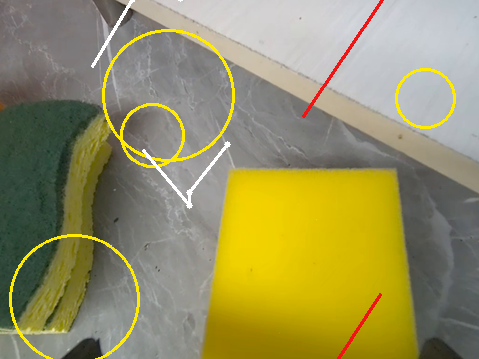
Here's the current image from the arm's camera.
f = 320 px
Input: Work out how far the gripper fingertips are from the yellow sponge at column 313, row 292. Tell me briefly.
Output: roughly 2.7 centimetres
